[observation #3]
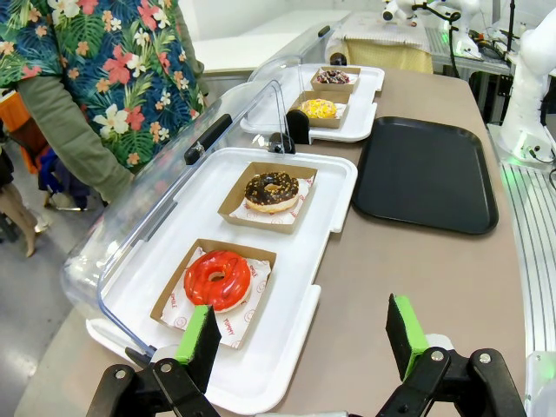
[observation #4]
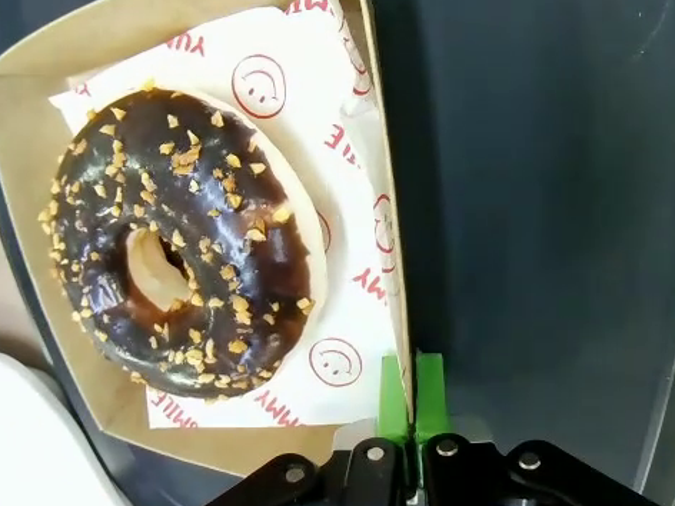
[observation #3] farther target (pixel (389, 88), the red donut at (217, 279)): Pixel (389, 88)
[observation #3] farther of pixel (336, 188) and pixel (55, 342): Pixel (55, 342)
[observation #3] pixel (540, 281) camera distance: 19.9 in
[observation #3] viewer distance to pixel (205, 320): 5.0 in
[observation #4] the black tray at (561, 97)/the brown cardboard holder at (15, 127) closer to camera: The black tray
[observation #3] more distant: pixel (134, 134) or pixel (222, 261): Pixel (134, 134)
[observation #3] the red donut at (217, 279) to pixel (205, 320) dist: 11.7 in
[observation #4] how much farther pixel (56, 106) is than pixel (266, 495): 2.6 in
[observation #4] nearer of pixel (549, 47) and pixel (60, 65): Pixel (549, 47)
